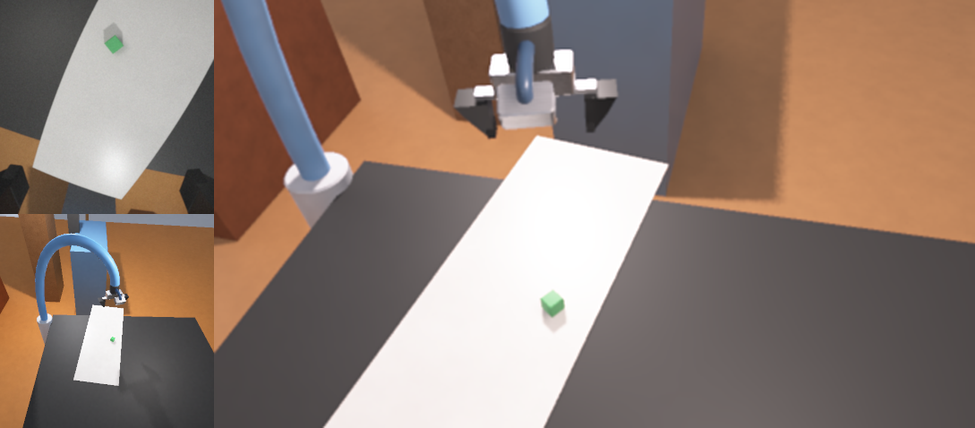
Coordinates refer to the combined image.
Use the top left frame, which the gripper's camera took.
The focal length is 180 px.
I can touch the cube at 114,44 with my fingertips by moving 10 millimeters right, 68 millimeters up and 186 millimeters forward.
